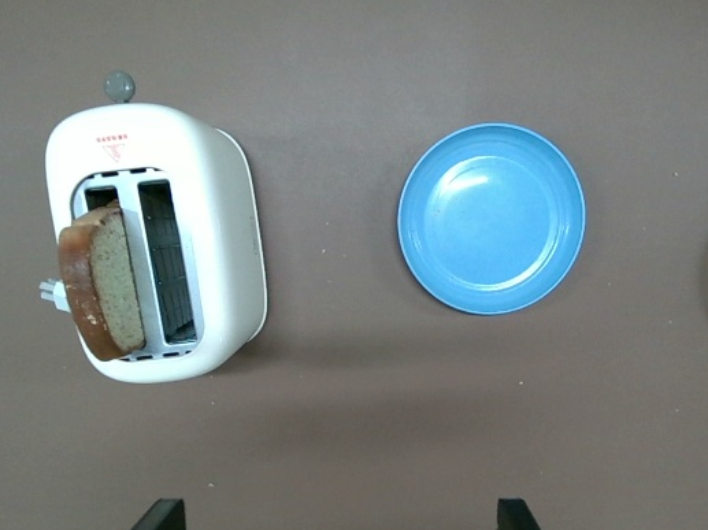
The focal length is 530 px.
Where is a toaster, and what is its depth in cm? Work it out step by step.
Location: (175, 174)
Endpoints: (135, 103), (181, 378)
Size in the image = √((181 − 135)² + (378 − 103)²) = 279 px
True size ≈ 21.6 cm
Distance from the camera = focal length × true size ÷ size in the image = 530 × 21.6 ÷ 279 = 41.0 cm
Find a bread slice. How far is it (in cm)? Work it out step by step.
Location: (93, 249)
Endpoints: (86, 215), (113, 358)
Size in the image = √((113 − 86)² + (358 − 215)²) = 146 px
True size ≈ 10.2 cm
Distance from the camera = focal length × true size ÷ size in the image = 530 × 10.2 ÷ 146 = 37.0 cm
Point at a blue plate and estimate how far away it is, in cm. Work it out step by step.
Location: (492, 204)
Endpoints: (490, 123), (490, 314)
Size in the image = 314 − 123 = 191 px
True size ≈ 19.9 cm
Distance from the camera = focal length × true size ÷ size in the image = 530 × 19.9 ÷ 191 = 55.2 cm
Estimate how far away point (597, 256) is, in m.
0.590
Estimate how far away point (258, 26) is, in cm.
53.8
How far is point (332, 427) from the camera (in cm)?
61.3
